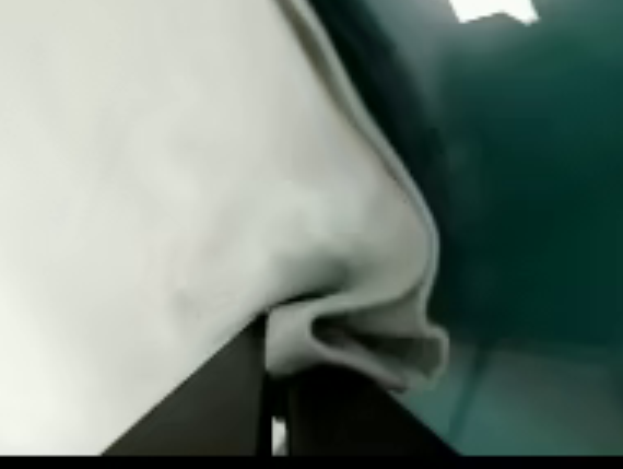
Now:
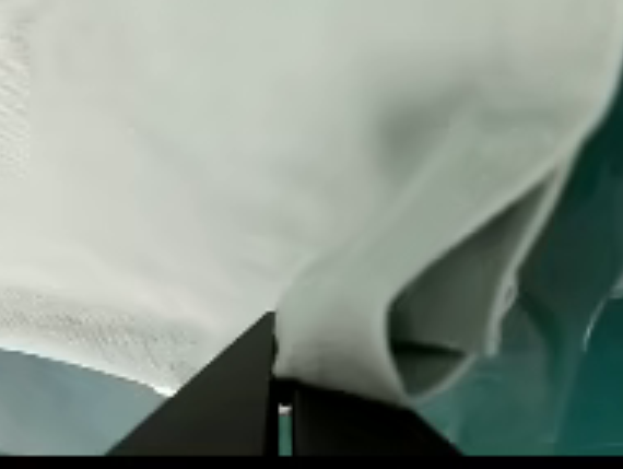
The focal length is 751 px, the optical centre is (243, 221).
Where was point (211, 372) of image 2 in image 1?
on the gripper
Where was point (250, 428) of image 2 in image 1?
on the gripper
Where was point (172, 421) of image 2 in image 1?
on the gripper
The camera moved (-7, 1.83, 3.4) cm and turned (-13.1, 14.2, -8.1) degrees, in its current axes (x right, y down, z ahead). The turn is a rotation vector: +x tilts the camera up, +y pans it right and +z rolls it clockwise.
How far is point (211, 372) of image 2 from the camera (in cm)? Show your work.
In image 1: it moves with the camera, so can't triangulate
Depth by eye ≈ 13.2 cm
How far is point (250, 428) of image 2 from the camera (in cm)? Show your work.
In image 1: it moves with the camera, so can't triangulate
Depth by eye ≈ 11.3 cm
